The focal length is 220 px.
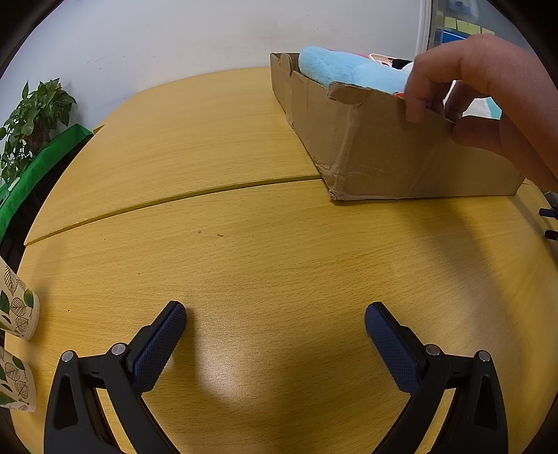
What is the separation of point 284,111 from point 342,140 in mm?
206

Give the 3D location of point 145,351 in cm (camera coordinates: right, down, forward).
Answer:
(-5.1, 4.3, 6.4)

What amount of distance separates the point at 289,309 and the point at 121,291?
0.372 ft

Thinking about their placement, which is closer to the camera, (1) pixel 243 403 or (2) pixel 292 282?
(1) pixel 243 403

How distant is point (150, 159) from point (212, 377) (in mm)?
237

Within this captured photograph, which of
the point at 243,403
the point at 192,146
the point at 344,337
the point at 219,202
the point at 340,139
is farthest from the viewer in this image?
the point at 192,146

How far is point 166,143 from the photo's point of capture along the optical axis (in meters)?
0.234

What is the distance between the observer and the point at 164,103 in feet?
1.222

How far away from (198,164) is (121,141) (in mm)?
213

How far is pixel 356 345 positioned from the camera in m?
0.102

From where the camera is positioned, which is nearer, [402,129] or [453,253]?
[402,129]

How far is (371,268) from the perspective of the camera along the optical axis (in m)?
0.129

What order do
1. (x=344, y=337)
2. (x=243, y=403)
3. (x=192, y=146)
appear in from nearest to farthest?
(x=243, y=403) < (x=344, y=337) < (x=192, y=146)

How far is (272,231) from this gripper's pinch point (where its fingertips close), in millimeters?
44

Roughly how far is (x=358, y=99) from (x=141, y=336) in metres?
0.163

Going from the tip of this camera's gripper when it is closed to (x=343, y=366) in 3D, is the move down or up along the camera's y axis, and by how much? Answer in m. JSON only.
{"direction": "down", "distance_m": 0.031}

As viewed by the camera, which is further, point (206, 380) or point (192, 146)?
point (192, 146)

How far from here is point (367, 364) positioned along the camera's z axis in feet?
0.310

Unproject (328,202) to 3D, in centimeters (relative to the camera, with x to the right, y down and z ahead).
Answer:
(4.1, -3.0, 16.4)

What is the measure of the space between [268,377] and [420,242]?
0.467ft

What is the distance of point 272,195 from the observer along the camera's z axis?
0.167 m

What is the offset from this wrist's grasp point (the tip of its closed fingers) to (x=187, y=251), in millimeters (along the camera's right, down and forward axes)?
(-59, -27, 5)

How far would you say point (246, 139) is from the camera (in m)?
0.228

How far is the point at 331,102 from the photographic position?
12.4 centimetres

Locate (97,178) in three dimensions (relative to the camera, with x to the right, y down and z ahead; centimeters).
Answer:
(-23.4, -8.1, 19.9)

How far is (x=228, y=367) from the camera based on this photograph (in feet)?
0.313

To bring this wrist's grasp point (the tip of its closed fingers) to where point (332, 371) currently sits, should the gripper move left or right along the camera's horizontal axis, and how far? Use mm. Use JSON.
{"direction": "right", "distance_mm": 29}
